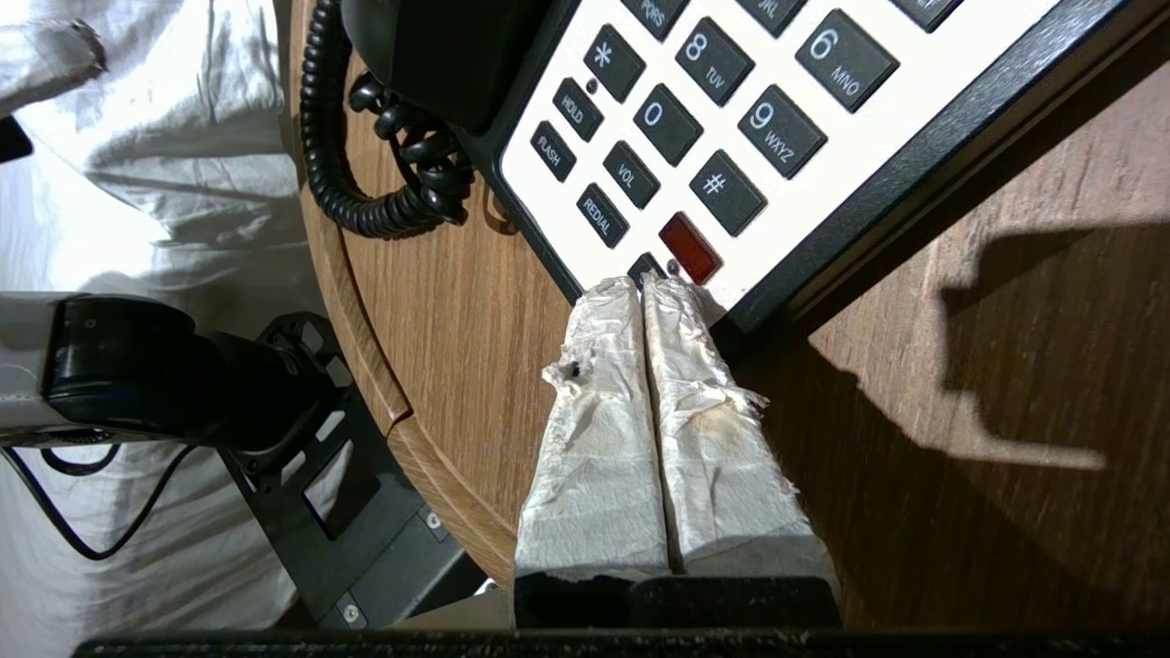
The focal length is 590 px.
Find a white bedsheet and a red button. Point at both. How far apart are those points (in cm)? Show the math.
White bedsheet: pixel (152, 211), depth ≈ 41.5 cm
Red button: pixel (692, 252), depth ≈ 12.2 cm
Gap in the image plane ≈ 33.6 cm
Depth gap = 41.5 - 12.2 = 29.3 cm
Distance = √(gap in the image plane² + depth gap²) = √(33.6² + 29.3²) = 44.6 cm
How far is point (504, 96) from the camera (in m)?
0.152
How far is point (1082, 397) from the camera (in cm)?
11.3
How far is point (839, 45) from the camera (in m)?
0.096
